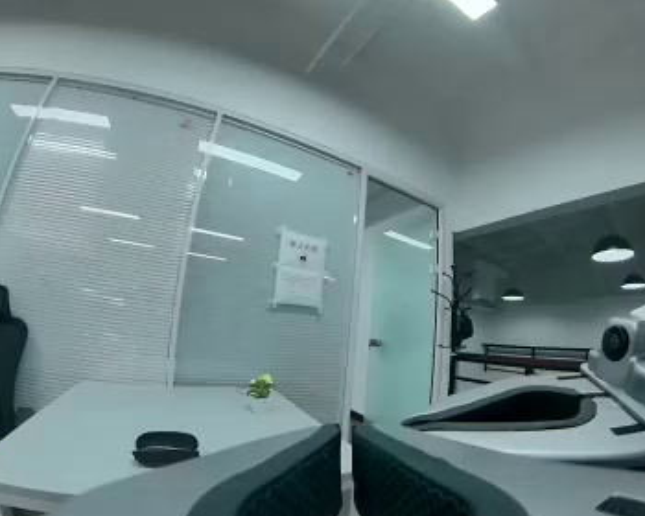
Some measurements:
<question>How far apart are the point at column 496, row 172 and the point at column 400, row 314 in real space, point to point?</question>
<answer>Roughly 152.9 cm</answer>
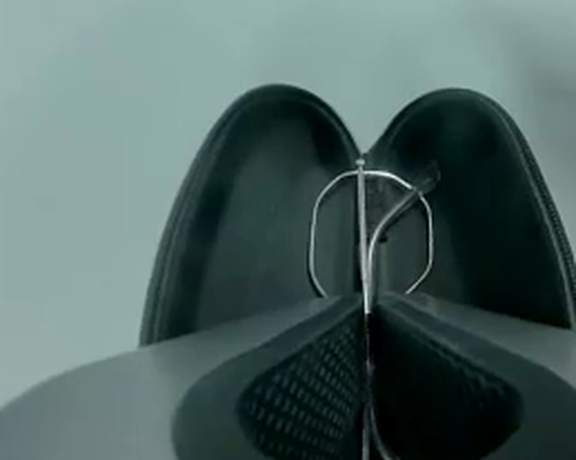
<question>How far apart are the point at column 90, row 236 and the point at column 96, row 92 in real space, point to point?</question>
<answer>Roughly 8.8 cm</answer>
